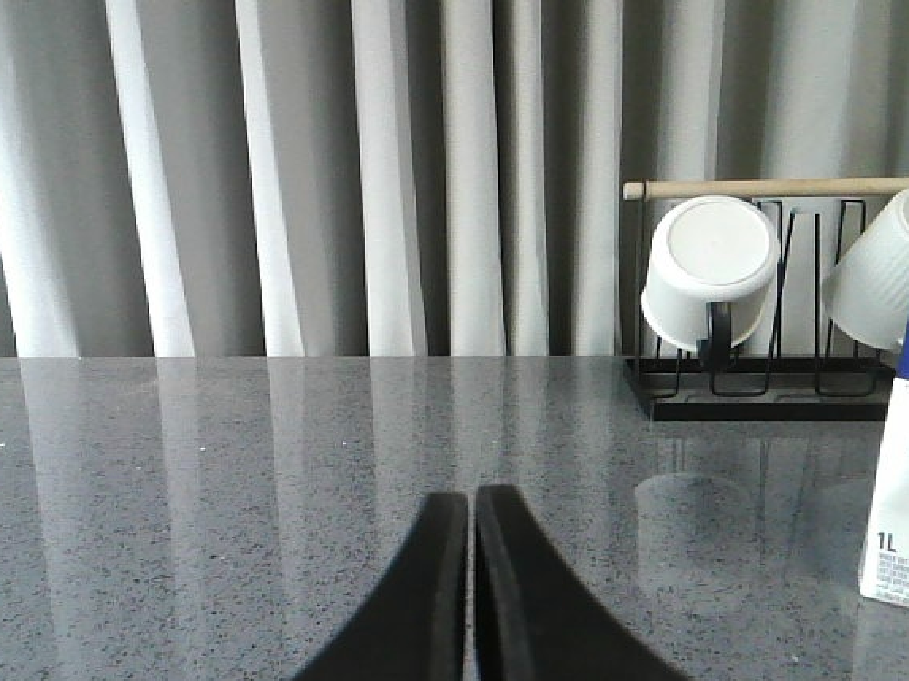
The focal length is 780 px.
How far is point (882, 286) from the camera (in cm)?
56.3
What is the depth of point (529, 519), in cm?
10.1
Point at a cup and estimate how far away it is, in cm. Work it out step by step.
Pixel: (713, 262)
Opposite edges: (684, 349), (731, 197)
Size in pixels = √((731 − 684)² + (349 − 197)²) = 159 px
Real size ≈ 11.7 cm
Distance from the camera = focal length × real size / size in pixels = 780 × 11.7 / 159 = 57.4 cm
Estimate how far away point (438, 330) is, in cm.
81.9
